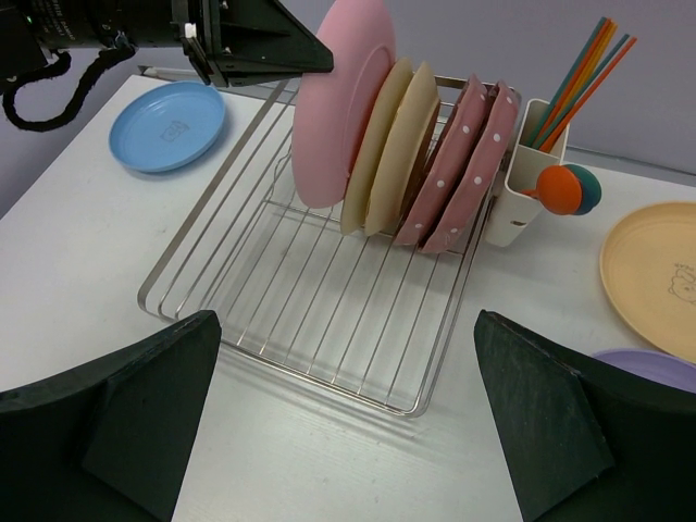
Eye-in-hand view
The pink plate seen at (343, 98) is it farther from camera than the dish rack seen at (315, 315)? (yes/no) no
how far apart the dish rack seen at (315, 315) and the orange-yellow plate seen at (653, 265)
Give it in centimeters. 38.9 centimeters
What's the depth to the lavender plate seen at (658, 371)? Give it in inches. 16.6 inches
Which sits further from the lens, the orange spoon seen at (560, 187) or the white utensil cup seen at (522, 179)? the white utensil cup
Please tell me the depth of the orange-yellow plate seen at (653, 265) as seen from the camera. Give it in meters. 0.479 meters
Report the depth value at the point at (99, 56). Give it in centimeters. 29.3 centimeters
